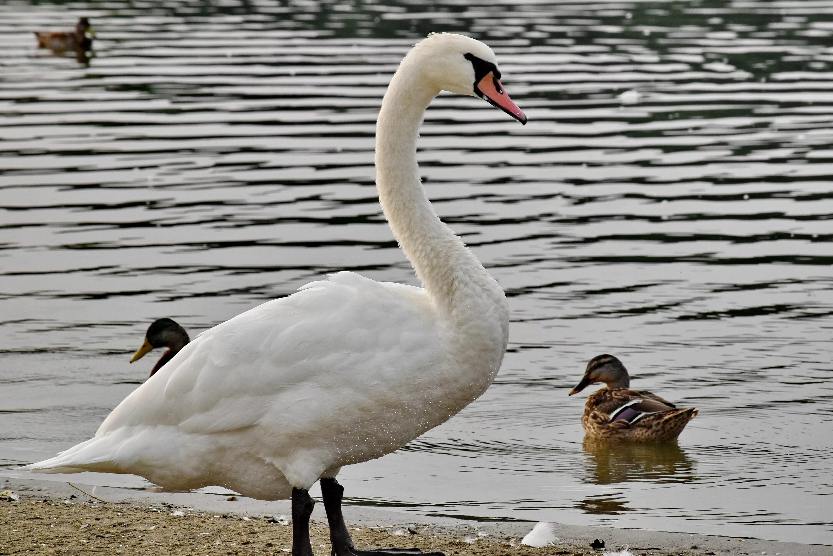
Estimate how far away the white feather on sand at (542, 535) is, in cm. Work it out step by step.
Endpoints: (522, 539), (558, 539)
Actual size ≈ 18.0 cm
Size in the image = 558 - 522 = 36 px
Focal length ≈ 2410 px
Distance = focal length · actual size / size in the image = 2410 · 18.0 / 36 = 1205.0 cm
